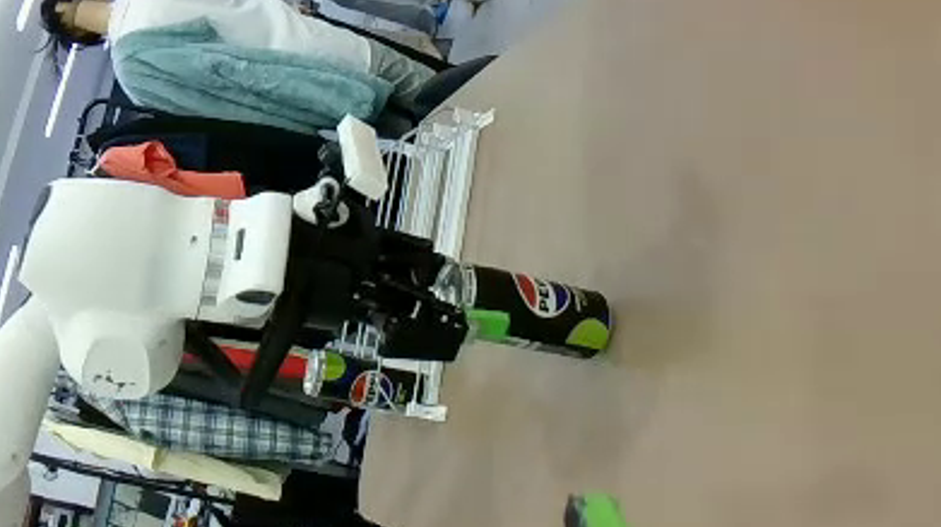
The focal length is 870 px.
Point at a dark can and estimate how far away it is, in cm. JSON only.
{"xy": [530, 311], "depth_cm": 64.2}
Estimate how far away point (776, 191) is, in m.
0.515
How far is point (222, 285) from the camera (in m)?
0.592
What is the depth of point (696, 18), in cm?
64.8
